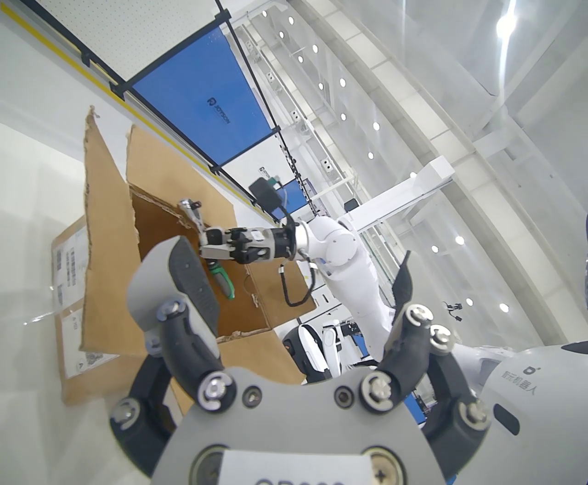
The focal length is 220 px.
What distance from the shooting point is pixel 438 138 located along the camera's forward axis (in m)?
4.397

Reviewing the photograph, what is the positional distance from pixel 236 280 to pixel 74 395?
1.103 feet

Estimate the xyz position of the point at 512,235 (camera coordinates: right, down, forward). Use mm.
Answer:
(4066, -130, 3971)

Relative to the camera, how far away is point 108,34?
4.691ft

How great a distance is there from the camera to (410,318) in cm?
8.0

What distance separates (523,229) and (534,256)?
529 mm

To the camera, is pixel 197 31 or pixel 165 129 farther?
pixel 165 129

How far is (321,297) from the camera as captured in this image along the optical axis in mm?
3266

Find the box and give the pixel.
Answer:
(105, 257)

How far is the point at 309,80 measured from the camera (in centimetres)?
661.4

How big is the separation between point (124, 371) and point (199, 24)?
242.8 cm

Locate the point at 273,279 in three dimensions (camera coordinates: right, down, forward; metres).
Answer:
(-0.063, 0.092, 0.537)

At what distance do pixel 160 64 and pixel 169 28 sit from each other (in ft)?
0.989

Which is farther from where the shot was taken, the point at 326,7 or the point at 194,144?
the point at 326,7

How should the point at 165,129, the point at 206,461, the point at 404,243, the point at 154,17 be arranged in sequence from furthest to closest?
the point at 404,243
the point at 165,129
the point at 154,17
the point at 206,461

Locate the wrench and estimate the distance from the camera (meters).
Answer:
(194,215), 0.376 meters

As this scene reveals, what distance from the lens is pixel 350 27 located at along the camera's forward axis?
4936 mm

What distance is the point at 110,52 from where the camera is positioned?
1.533 meters

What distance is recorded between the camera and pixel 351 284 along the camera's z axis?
45.9 cm
